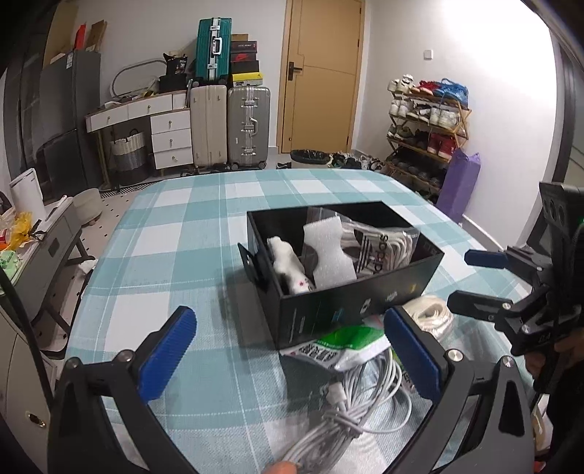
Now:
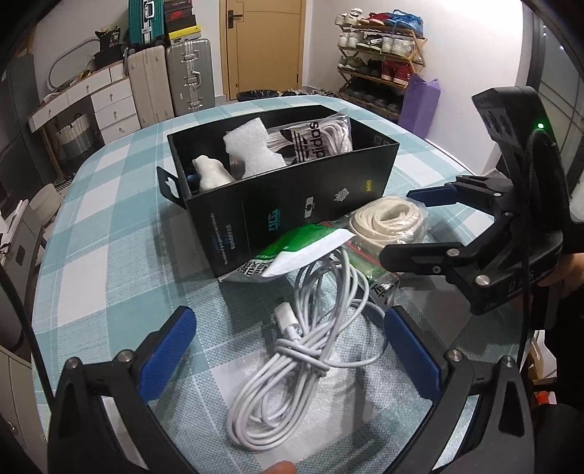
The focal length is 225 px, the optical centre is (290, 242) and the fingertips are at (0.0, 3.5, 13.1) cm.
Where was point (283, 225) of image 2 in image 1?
[342, 317]
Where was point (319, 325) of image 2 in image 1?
[361, 401]
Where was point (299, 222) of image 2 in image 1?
[355, 316]
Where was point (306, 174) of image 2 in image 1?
[374, 285]
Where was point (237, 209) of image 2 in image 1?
[314, 307]
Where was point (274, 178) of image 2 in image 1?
[347, 288]
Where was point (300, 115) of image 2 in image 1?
[368, 210]
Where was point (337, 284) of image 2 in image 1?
[379, 373]
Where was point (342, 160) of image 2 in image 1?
[399, 273]
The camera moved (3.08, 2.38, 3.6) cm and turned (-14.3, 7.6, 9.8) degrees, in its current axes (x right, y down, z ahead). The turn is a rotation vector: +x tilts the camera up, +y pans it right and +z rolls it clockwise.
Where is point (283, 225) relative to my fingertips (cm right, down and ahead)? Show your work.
Match in image 1: (342, 317)
Lens distortion: too large to triangulate
Estimated depth ~ 15.8 cm
Right of the camera = (x - centre x) * depth / focal length = (283 - 290) * 15.8 / 225 = -0.5 cm
Down from the camera = (y - centre y) * depth / focal length = (225 - 242) * 15.8 / 225 = -1.2 cm
From the fingertips = (right, down, depth) - fingertips = (-0.5, -1.2, 15.8) - (0.0, 3.5, 13.1) = (-0.5, -4.7, 2.7) cm
Between the fingers? no
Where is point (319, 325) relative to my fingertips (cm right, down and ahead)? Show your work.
Match in image 1: (361, 401)
Lens distortion: too large to triangulate
Estimated depth ~ 10.7 cm
Right of the camera ~ 1.5 cm
Down from the camera ~ 4.2 cm
From the fingertips = (right, down, depth) - fingertips = (1.5, 4.2, 10.7) - (0.0, 3.5, 13.1) = (1.5, 0.7, -2.4) cm
Between the fingers? yes
